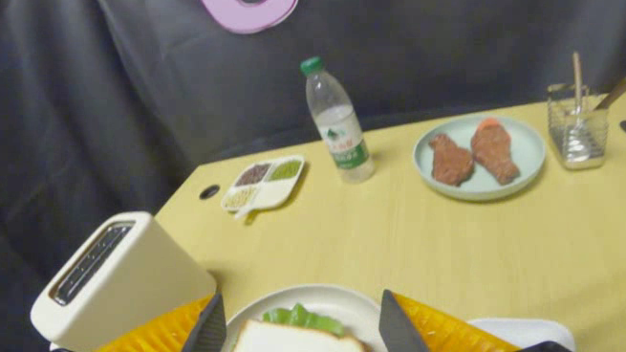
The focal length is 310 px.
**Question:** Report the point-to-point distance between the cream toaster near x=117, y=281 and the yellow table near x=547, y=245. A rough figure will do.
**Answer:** Roughly 48 centimeters

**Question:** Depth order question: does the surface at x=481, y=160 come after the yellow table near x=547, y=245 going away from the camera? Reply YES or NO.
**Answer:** YES

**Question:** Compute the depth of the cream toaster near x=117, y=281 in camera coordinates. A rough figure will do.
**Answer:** Roughly 26 centimeters

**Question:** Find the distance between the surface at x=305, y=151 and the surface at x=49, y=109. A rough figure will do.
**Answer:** Roughly 74 centimeters

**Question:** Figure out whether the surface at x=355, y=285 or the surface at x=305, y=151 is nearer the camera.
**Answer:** The surface at x=355, y=285

